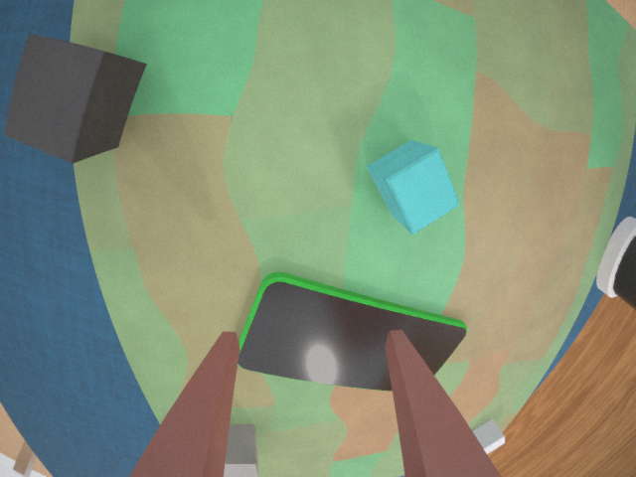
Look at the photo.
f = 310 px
Operator: Determine whether the block at (414, 185) is located at a distance greater than 0.05 m from the camera. Answer yes or no.
Robot: Yes.
Operator: How far is the phone at (336, 334) from me, looking through this camera? In m, please.
Robot: About 0.176 m.
Operator: What depth does the camera see the cube at (71, 98) at? In m, please.
Robot: Maybe 0.074 m.
